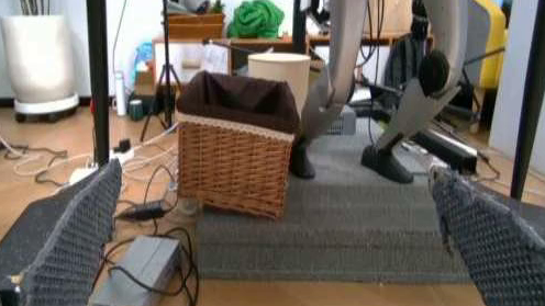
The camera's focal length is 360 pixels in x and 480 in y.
1. Compute the real length of the wicker basket @ x=233, y=163. (in centimeters)
28.4 cm
2. For this image, determine the depth of the wicker basket @ x=233, y=163. (in centimeters)
92.9 cm
